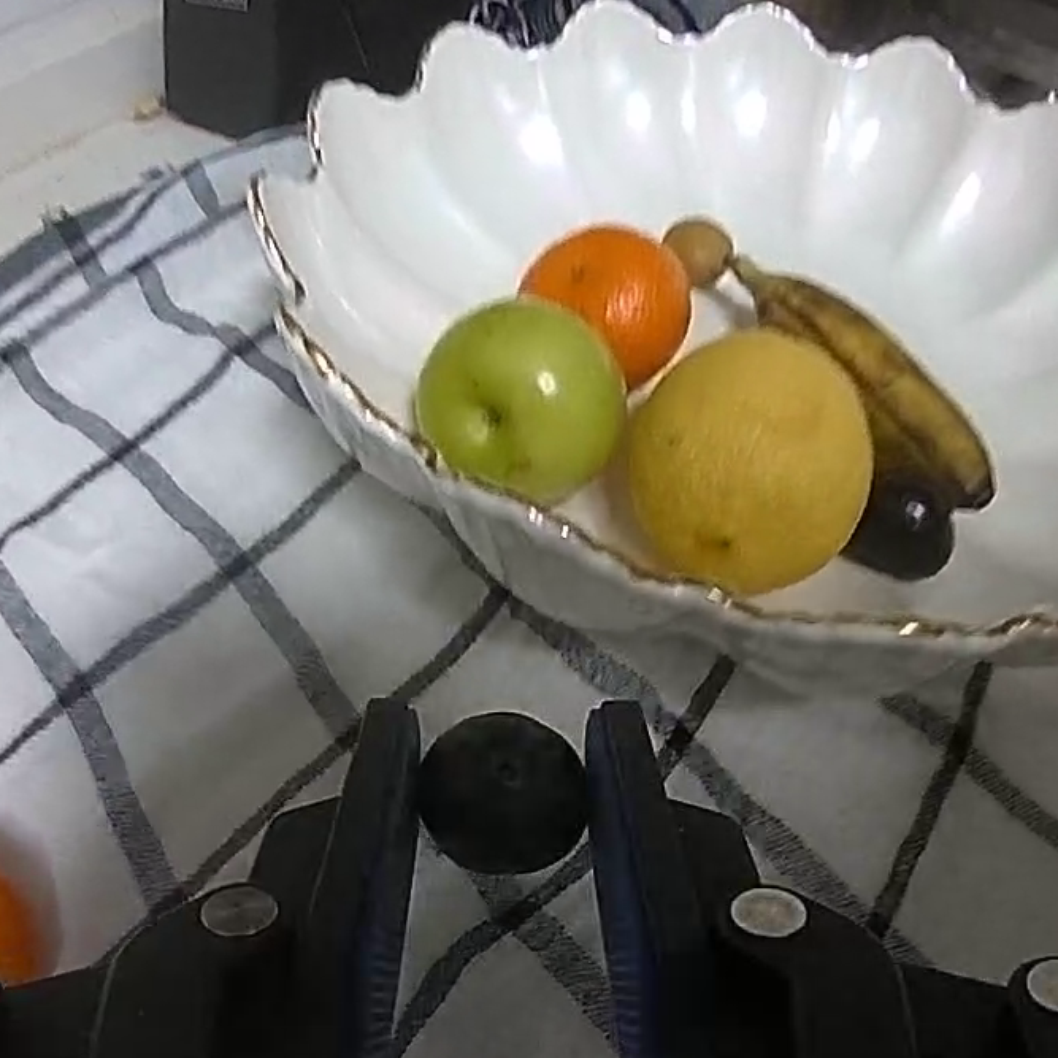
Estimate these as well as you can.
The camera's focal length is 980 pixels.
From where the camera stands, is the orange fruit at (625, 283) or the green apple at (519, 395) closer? the green apple
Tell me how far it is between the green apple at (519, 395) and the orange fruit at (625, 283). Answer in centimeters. around 5.6 cm
